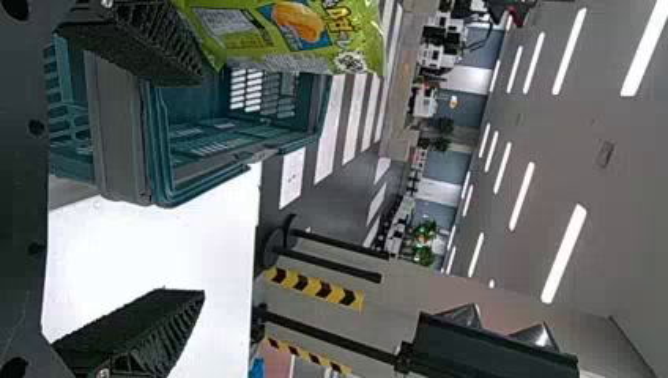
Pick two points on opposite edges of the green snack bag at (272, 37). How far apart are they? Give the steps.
Physical size ≈ 19.9 cm
Endpoints: (197, 37), (382, 37)
Size in the image = 382 − 197 = 185 px
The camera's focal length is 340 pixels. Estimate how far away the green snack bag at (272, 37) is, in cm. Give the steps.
Distance = focal length × physical size ÷ size in the image = 340 × 19.9 ÷ 185 = 36.6 cm
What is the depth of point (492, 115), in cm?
1143.5
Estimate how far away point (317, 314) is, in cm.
267.3
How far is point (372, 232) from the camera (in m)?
8.381
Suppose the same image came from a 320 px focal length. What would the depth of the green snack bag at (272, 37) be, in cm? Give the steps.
Distance = focal length × physical size ÷ size in the image = 320 × 19.9 ÷ 185 = 34.4 cm
